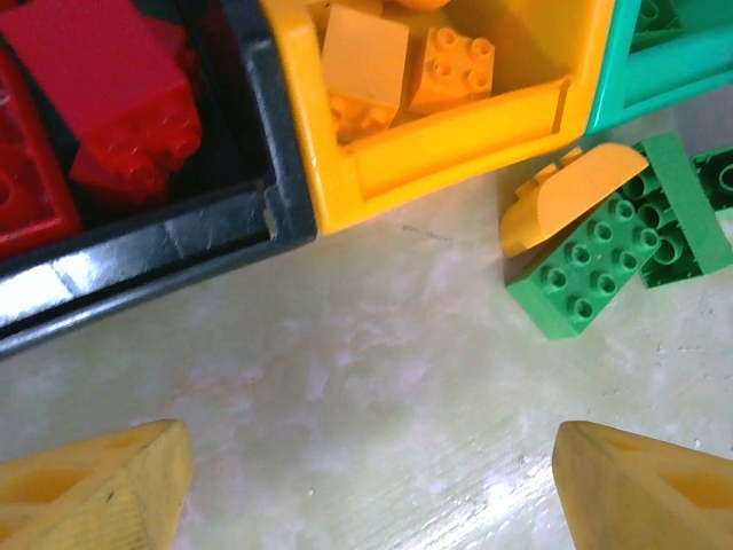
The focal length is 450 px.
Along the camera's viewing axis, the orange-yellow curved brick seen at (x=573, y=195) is 17.8 cm out.
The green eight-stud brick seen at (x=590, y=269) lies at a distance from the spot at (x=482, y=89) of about 8.8 cm.
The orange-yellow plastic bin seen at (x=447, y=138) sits 15.9 cm from the camera.
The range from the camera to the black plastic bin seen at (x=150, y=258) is 13.2 cm.
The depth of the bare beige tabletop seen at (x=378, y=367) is 18.0 cm.
